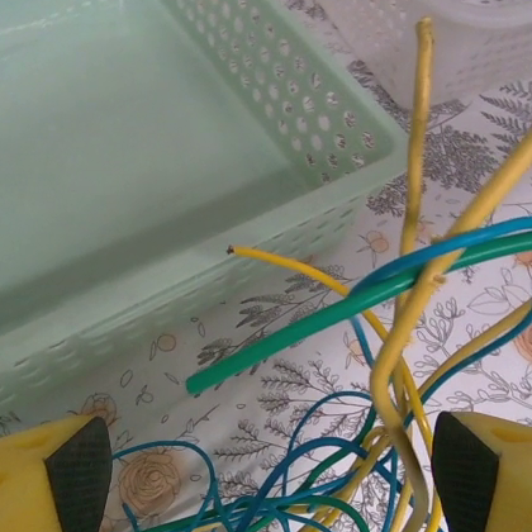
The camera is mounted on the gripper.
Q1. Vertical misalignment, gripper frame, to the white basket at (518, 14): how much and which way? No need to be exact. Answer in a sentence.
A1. Go 7 centimeters up.

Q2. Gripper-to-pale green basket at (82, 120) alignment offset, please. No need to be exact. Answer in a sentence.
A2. The move is 12 centimeters to the left and 1 centimeter up.

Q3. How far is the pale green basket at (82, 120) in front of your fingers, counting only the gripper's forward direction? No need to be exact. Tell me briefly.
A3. 25 centimeters or so.

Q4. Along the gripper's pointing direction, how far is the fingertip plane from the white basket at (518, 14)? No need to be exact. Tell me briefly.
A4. Still 20 centimeters.

